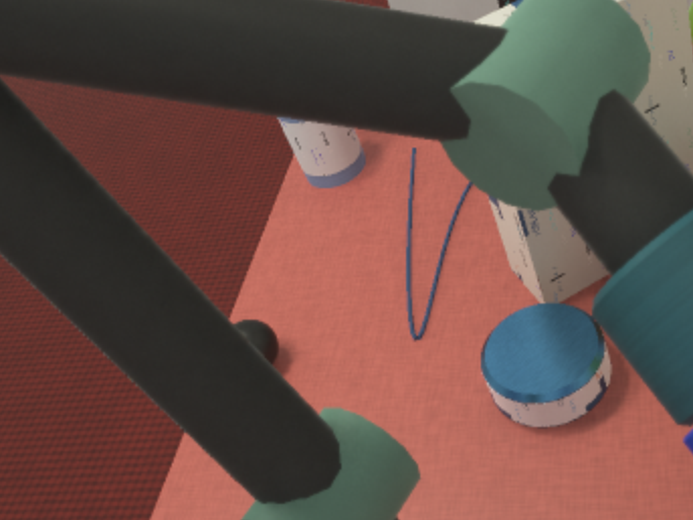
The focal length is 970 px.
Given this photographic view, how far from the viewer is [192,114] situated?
2.52 metres

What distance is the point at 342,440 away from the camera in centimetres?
43.8

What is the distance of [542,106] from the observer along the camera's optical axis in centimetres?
30.4

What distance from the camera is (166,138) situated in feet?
8.12

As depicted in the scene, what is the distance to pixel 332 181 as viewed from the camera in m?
0.89

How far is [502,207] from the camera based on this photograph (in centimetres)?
67.2

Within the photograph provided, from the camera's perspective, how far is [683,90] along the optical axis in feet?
2.07

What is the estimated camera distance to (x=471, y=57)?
1.060 ft

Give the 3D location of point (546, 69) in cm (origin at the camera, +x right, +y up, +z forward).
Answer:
(6.6, 6.3, 31.2)

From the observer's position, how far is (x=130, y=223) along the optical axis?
0.39 meters
